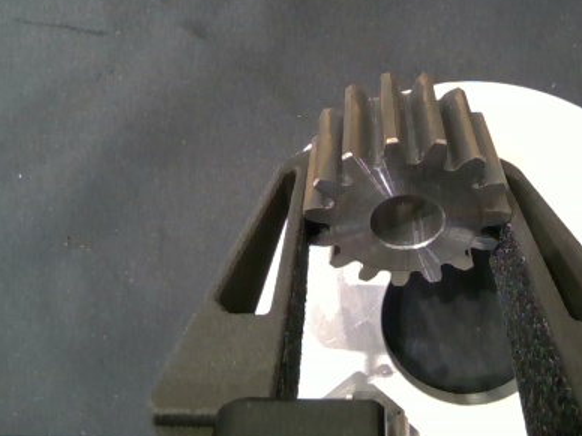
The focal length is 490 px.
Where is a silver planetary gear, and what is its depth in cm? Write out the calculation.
Position in the image: (407, 188)
Opposite edges: (305, 216), (492, 147)
Apparent span = sqrt((492 - 305)^2 + (216 - 147)^2) = 199 px
Real span: about 4.1 cm
Depth = focal length * real span / apparent span = 490 * 4.1 / 199 = 10.1 cm
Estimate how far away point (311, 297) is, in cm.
14.3
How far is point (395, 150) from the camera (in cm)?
9.2
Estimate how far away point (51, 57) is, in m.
0.15
